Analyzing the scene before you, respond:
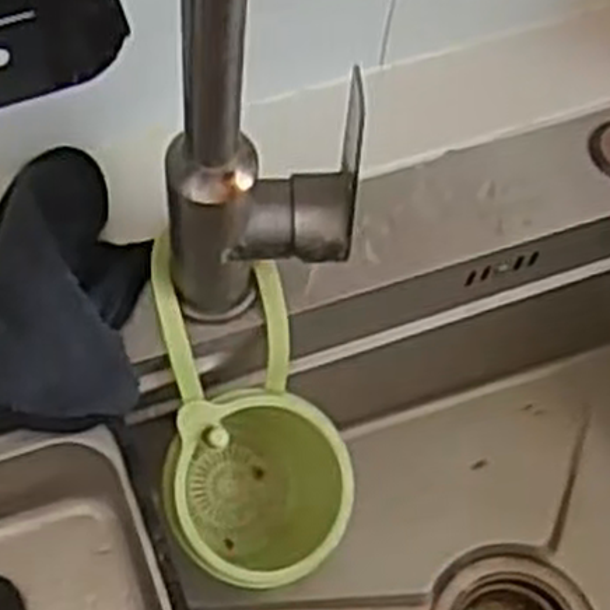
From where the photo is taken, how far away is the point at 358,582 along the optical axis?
0.711 m

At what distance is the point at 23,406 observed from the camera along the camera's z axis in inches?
20.80

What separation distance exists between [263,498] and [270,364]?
3.84 inches

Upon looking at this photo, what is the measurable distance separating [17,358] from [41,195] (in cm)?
9.0

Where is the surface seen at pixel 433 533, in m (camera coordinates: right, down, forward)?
(0.085, 0.152, 0.731)

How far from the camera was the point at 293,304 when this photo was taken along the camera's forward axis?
22.88 inches

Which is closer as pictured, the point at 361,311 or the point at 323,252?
the point at 323,252

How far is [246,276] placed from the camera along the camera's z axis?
56.6 centimetres

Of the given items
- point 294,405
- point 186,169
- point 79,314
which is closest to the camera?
point 186,169

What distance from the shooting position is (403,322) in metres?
0.613

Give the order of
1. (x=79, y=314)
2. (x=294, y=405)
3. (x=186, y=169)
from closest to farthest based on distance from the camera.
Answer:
(x=186, y=169) < (x=79, y=314) < (x=294, y=405)

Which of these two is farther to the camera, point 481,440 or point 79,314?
point 481,440

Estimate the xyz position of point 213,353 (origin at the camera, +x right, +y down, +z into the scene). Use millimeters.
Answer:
(-48, 25, 576)

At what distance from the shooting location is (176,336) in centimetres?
55.8

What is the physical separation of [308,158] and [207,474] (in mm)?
188

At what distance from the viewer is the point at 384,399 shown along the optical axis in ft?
2.826

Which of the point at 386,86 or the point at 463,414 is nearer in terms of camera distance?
the point at 386,86

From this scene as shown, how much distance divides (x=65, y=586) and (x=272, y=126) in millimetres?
280

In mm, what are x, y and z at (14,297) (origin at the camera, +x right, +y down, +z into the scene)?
(-141, -4, 534)

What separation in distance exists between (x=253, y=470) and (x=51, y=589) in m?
0.133

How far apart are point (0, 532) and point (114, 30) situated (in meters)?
0.331

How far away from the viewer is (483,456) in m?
0.746

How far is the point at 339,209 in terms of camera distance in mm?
507
